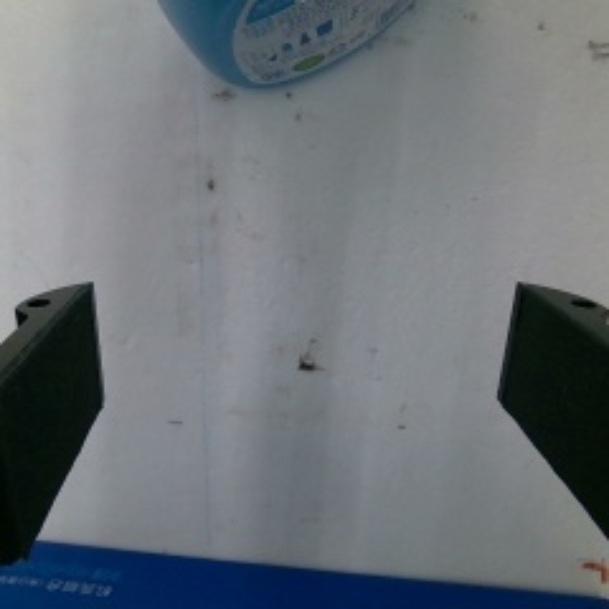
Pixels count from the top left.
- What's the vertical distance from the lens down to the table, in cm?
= 20.2
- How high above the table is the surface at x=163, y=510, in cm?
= 0.0
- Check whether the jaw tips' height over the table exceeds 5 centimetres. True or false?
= true
